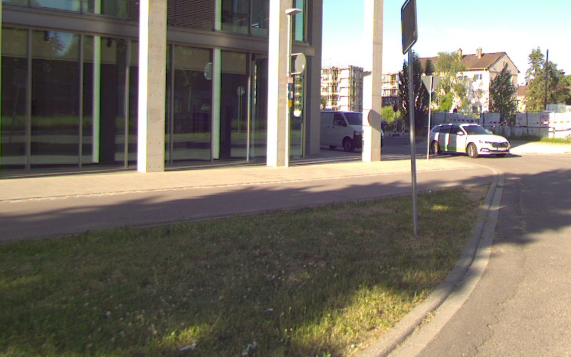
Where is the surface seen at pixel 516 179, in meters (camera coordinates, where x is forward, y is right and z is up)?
(14.52, 6.19, -0.06)

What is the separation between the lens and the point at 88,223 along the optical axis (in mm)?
8653

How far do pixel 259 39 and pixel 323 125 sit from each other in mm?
9667

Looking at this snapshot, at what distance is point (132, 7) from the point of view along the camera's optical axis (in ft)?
53.2

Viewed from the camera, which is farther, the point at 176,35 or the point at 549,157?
the point at 549,157

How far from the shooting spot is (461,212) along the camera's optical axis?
871 centimetres

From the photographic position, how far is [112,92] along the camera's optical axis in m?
17.7

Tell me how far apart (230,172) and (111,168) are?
11.8ft

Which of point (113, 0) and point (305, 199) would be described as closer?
point (305, 199)

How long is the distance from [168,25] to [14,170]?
223 inches

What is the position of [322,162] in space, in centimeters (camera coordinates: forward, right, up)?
(1889, 126, 53)

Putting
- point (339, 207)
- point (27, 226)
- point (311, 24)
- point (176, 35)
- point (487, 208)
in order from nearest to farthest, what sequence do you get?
point (27, 226) < point (487, 208) < point (339, 207) < point (176, 35) < point (311, 24)

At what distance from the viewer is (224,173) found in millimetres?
14823

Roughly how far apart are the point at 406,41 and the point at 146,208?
5186mm

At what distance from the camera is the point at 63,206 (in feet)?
32.5

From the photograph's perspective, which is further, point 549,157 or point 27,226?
point 549,157

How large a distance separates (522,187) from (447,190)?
6.98ft

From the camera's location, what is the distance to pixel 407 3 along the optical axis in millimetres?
7475

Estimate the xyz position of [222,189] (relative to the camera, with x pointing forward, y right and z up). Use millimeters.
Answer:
(12182, -1296, -196)

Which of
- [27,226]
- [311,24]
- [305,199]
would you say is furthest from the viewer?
[311,24]

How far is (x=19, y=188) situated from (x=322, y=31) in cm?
1417

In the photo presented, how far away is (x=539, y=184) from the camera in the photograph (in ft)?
44.5

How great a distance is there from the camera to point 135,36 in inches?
645
